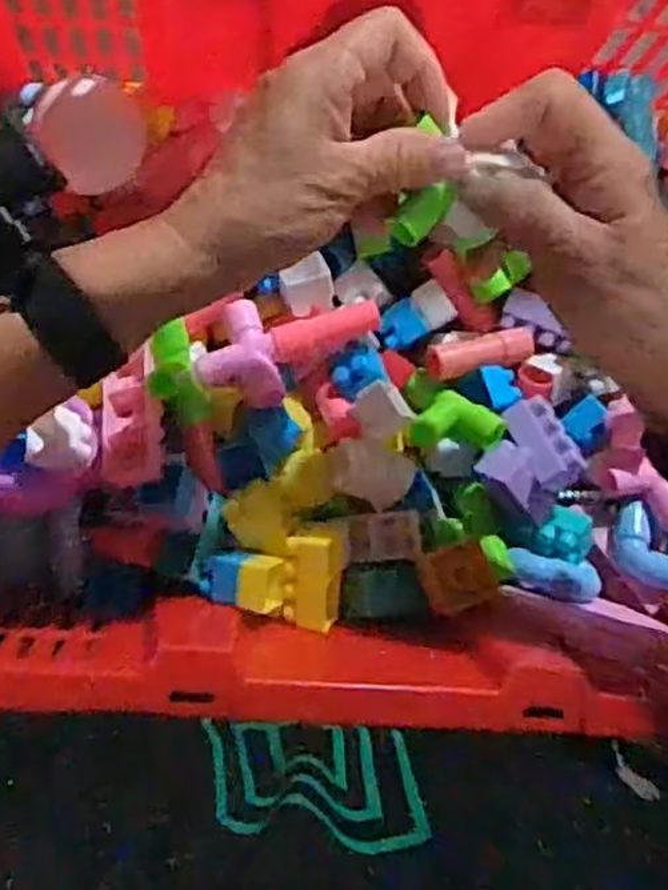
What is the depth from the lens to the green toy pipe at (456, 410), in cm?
46.4
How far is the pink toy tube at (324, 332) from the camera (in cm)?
45.2
